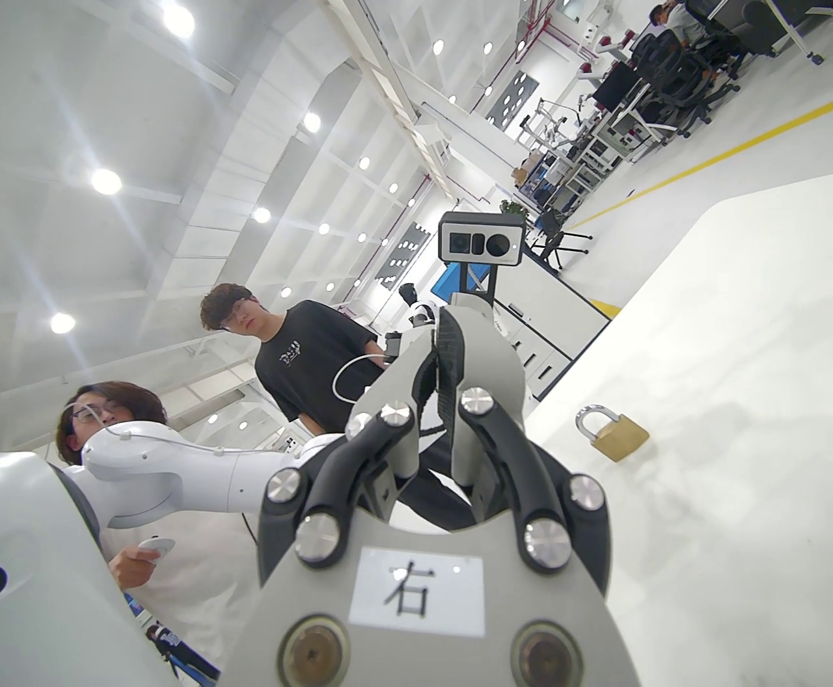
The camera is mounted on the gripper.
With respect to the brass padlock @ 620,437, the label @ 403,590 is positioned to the left in the frame.
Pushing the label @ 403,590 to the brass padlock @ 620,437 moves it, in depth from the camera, farther
